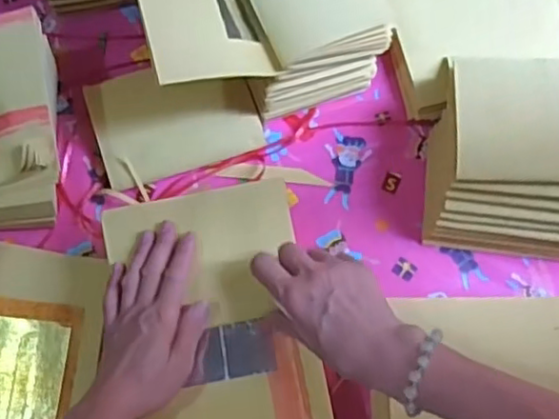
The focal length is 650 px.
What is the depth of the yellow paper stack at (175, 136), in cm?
65.5
